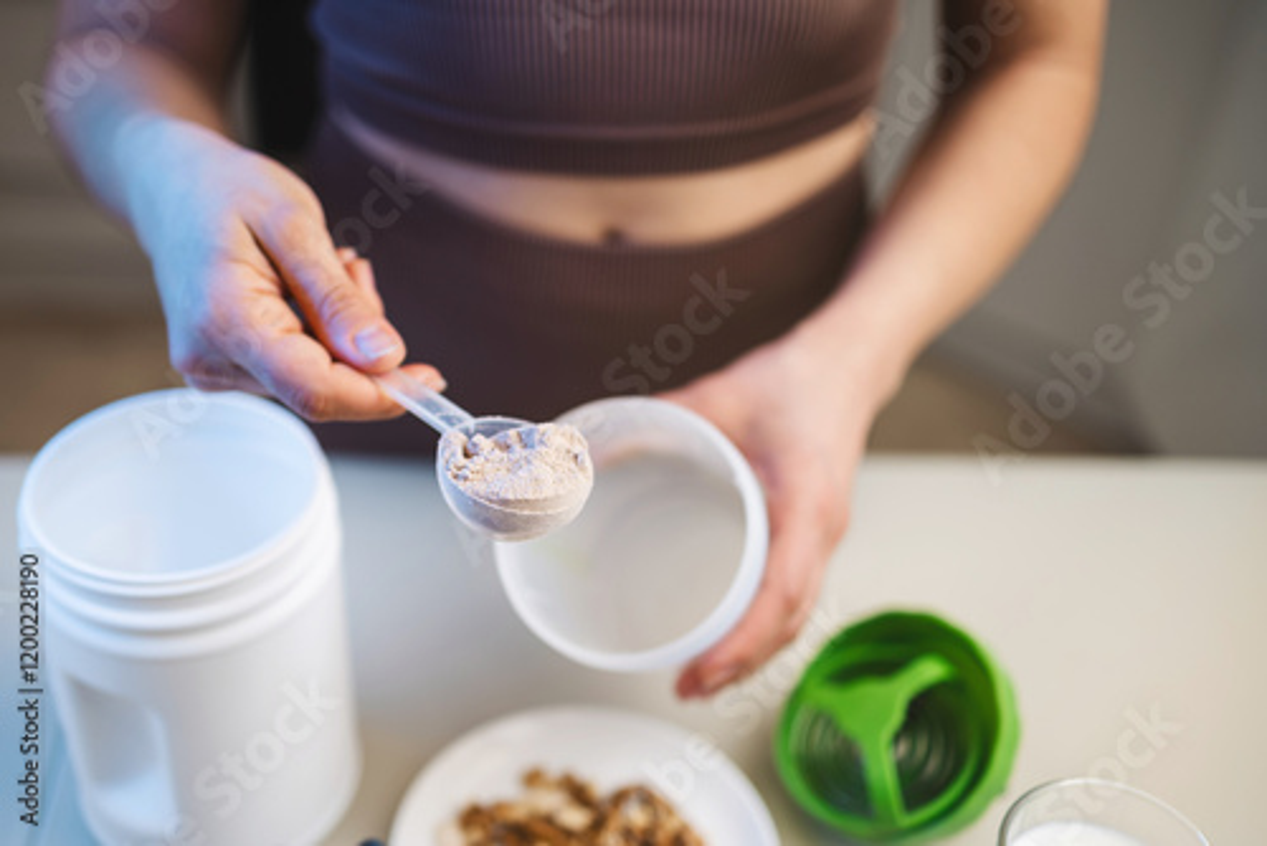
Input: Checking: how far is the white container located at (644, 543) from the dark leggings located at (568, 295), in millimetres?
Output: 195 mm
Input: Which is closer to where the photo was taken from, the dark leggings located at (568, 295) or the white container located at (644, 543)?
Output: The white container
